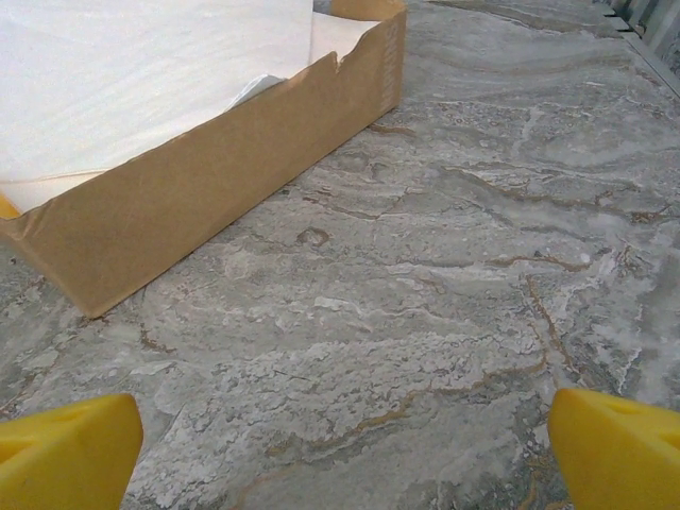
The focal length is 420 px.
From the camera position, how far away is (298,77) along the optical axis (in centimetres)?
17.5

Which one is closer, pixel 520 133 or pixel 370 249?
pixel 370 249

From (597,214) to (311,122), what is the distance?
147mm

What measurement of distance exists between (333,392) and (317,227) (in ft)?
0.260

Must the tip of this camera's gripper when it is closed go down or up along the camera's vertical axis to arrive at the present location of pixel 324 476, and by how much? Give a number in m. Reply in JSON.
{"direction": "down", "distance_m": 0.036}

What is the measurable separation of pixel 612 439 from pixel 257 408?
10.9 centimetres

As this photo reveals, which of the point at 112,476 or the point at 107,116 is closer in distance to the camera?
the point at 112,476

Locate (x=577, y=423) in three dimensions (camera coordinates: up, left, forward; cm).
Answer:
(-3.4, -4.8, 8.4)

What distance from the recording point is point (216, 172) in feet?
0.563

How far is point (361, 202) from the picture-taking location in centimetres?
20.8

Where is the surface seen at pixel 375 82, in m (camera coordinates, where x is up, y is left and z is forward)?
(0.093, -0.018, 0.223)

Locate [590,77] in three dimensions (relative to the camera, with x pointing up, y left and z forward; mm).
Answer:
(122, -170, 281)

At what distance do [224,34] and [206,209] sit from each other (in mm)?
115

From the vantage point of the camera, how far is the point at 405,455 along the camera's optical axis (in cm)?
13.7

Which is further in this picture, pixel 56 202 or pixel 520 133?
pixel 520 133

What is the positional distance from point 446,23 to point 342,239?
0.238 meters

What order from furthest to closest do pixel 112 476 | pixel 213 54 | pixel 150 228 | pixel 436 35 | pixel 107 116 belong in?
1. pixel 436 35
2. pixel 213 54
3. pixel 107 116
4. pixel 150 228
5. pixel 112 476

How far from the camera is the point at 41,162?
6.77 inches

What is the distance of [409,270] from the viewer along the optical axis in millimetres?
183

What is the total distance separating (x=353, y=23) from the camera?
0.792ft

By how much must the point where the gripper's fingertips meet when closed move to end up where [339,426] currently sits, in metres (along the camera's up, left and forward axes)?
(-0.024, 0.002, 0.049)

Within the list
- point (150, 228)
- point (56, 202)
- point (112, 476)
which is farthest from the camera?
point (150, 228)

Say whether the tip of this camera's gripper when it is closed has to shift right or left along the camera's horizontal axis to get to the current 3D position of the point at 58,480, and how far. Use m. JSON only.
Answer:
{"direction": "left", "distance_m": 0.049}

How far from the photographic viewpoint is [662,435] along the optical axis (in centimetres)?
6.9

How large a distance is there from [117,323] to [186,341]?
31 millimetres

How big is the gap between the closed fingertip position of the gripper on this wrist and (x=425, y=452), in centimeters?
6.0

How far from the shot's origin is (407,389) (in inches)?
5.94
